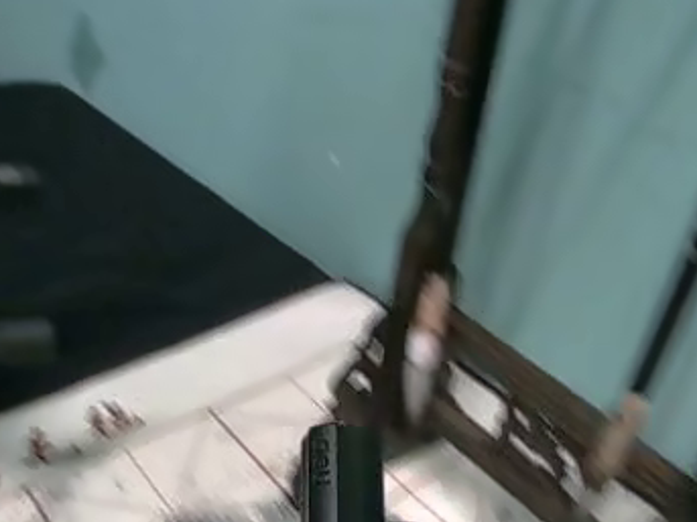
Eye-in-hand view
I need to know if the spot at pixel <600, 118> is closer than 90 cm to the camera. yep
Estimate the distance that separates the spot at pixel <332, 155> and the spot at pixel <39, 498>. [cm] roughly 26.8 cm
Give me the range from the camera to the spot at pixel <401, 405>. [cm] The camera is 34.8 cm from the spot at pixel <401, 405>.
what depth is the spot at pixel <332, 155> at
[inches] Looks like 19.8 in.
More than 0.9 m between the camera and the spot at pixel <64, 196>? nope
